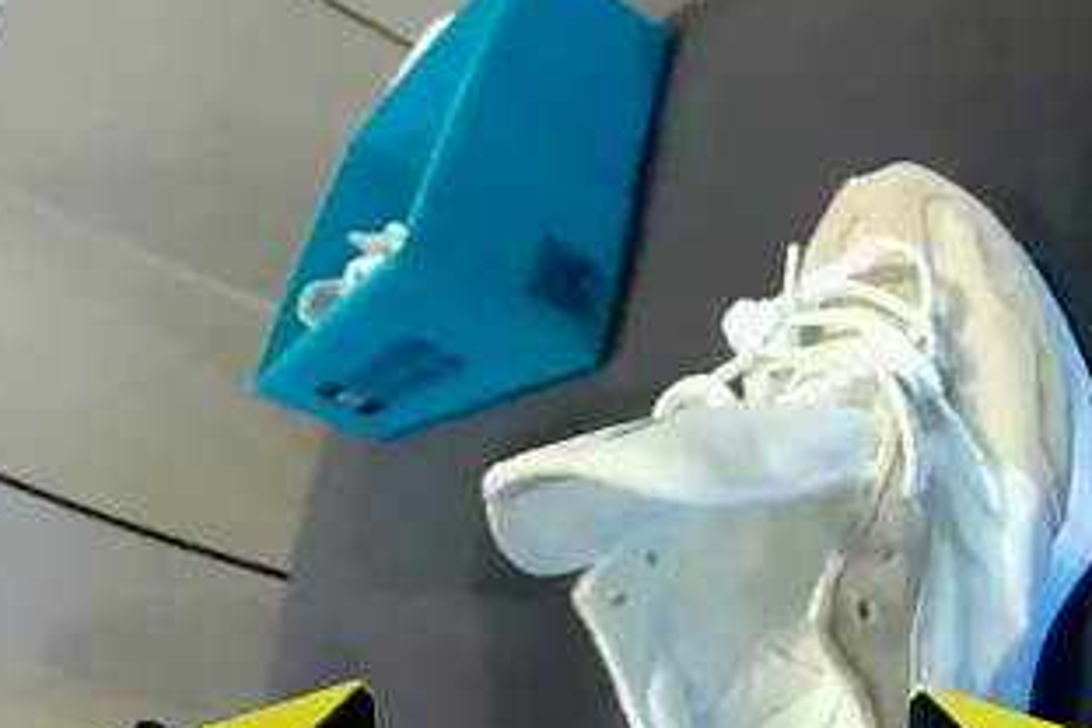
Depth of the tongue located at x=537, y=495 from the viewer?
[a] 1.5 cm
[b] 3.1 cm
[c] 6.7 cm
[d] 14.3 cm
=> d
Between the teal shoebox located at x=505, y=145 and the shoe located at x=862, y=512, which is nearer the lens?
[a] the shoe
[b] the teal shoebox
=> a
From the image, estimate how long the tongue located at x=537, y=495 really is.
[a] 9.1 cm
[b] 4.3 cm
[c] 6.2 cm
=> a
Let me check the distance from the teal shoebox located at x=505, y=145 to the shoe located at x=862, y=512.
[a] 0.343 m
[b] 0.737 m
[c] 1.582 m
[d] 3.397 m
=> a
